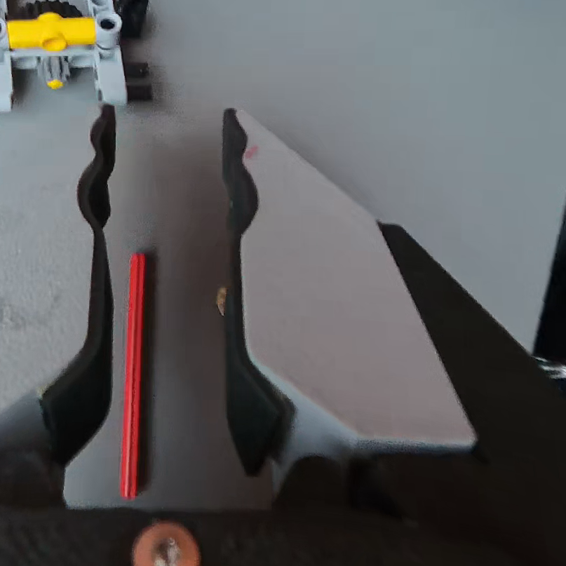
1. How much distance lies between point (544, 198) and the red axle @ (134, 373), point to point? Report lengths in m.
0.179
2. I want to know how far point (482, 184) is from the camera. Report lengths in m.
0.235
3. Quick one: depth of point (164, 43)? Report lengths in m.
0.177
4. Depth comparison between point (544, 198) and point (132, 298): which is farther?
point (544, 198)
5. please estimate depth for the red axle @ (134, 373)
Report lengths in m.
0.159
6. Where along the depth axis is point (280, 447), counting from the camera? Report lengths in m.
0.078
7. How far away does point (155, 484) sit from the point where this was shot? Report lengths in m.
0.164
